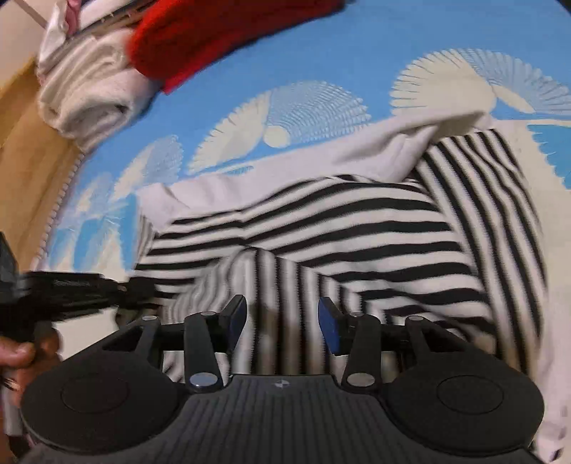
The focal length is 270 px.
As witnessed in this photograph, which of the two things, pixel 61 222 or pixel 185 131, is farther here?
pixel 61 222

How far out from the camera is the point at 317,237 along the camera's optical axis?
0.653 feet

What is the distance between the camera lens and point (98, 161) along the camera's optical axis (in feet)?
2.39

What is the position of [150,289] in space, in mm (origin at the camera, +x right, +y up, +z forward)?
(-139, -51, 247)

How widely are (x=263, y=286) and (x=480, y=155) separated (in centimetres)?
21.6

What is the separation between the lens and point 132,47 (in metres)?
0.48

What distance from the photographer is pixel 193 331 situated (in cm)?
8.2

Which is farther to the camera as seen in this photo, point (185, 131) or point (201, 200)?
point (185, 131)

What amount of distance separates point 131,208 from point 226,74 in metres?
0.35

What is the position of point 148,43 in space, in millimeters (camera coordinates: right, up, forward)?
(-348, 503, 472)

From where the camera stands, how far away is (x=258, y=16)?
44.9 centimetres

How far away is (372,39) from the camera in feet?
1.09

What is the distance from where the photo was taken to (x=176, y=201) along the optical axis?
0.29 m

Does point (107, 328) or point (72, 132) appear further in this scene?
point (72, 132)

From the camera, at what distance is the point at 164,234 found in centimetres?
27.1

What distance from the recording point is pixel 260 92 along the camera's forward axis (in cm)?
39.3

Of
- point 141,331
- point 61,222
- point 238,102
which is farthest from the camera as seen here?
point 61,222

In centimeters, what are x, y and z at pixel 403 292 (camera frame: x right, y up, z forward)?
(7.9, -3.5, 16.4)

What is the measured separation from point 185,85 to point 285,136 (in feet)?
1.62

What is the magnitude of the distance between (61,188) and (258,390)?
50.41 inches

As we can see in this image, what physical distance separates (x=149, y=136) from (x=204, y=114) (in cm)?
20.1

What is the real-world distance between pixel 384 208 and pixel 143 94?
0.79 m

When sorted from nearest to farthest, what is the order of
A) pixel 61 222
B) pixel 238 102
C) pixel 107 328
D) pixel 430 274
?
1. pixel 430 274
2. pixel 107 328
3. pixel 238 102
4. pixel 61 222
